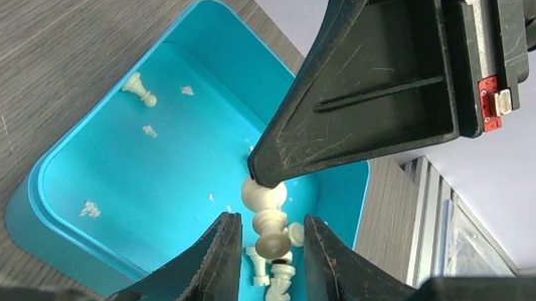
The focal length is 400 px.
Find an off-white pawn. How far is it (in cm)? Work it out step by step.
Position in the image: (137, 87)
Opposite edges: (128, 79), (154, 104)
Size in pixels = sqrt((154 - 128)^2 + (104 - 79)^2) = 36 px
Real size ≈ 2.2 cm
Distance = focal length * real size / size in pixels = 400 * 2.2 / 36 = 24.4 cm
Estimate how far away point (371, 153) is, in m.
0.155
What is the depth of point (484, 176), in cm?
53.1
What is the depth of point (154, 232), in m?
0.241
